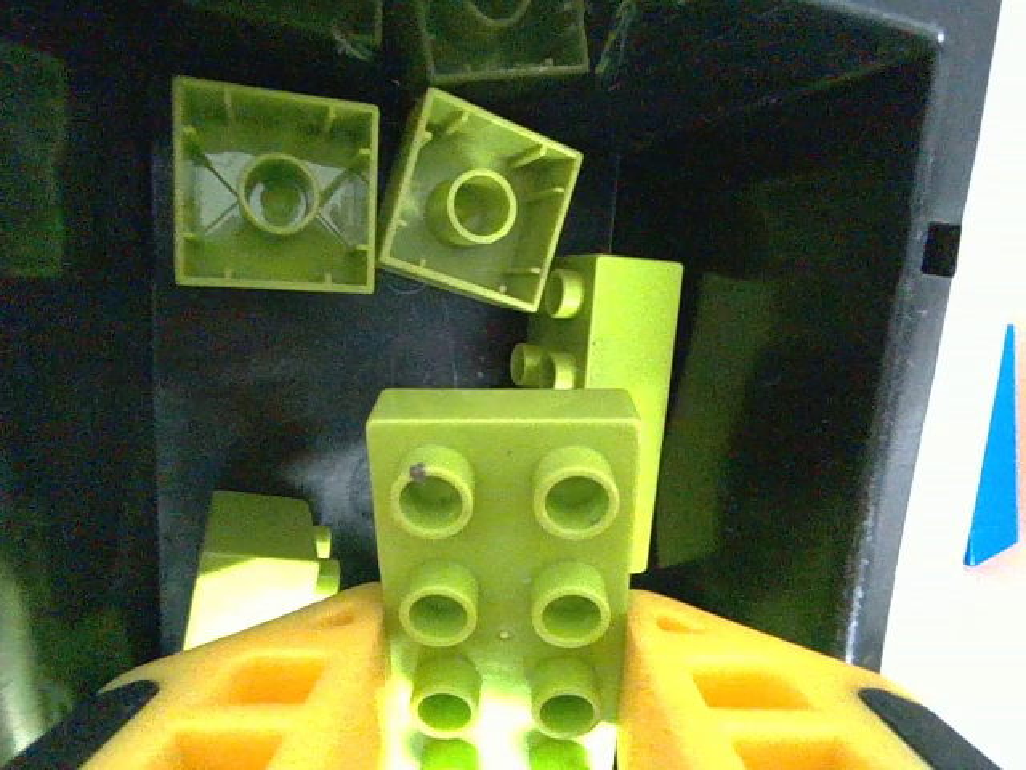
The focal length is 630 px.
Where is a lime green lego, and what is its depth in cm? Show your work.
Location: (478, 191)
Endpoints: (449, 290), (501, 119)
Size in the image = sqrt((501 - 449)^2 + (290 - 119)^2) = 179 px
True size ≈ 3.1 cm
Distance from the camera = focal length * true size / size in the image = 630 * 3.1 / 179 = 10.9 cm
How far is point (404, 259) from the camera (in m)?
0.121
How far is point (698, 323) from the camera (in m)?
0.121
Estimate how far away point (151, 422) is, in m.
0.121
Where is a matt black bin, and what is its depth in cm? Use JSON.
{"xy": [778, 148], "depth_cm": 10.2}
